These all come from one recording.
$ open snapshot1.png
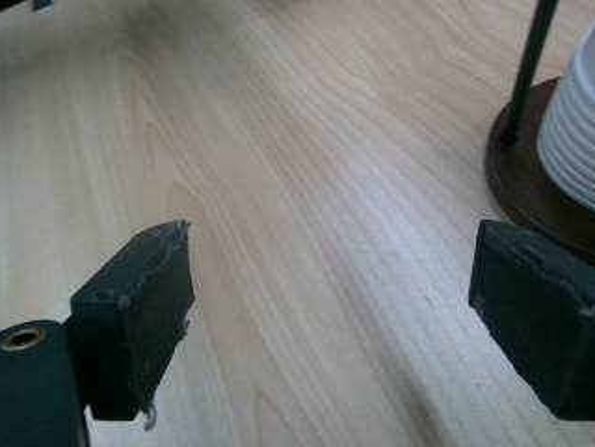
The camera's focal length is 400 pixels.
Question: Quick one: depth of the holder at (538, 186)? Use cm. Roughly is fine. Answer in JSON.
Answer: {"value_cm": 17}

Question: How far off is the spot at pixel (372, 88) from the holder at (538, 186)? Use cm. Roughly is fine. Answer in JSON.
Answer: {"value_cm": 11}

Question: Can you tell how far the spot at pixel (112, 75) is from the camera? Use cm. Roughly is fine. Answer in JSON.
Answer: {"value_cm": 30}

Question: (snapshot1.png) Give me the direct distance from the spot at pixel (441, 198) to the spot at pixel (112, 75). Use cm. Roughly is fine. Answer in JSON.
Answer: {"value_cm": 25}

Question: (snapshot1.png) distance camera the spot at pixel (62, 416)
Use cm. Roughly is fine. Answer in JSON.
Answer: {"value_cm": 5}

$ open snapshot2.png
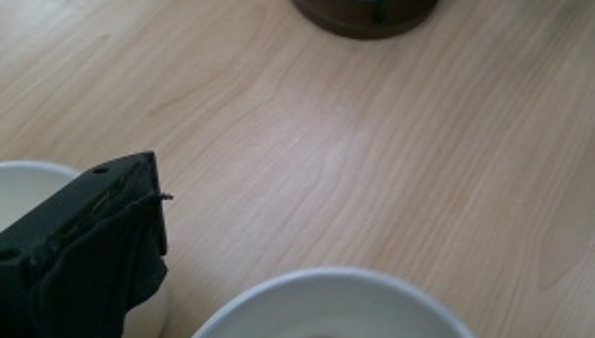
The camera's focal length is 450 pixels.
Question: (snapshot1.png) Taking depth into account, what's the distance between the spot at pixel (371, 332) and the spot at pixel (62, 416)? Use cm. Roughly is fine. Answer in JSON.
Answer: {"value_cm": 13}

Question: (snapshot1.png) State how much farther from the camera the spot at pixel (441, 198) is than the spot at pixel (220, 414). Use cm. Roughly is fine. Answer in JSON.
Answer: {"value_cm": 3}

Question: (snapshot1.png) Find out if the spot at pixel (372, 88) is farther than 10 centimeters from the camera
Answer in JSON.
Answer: {"value": true}

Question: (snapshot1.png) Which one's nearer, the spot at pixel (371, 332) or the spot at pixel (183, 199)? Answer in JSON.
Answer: {"value": "spot at pixel (371, 332)"}

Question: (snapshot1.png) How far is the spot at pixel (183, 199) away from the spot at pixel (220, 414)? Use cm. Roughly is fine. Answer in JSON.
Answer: {"value_cm": 11}

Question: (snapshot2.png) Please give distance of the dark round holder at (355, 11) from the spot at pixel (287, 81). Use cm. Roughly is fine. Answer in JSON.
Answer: {"value_cm": 6}

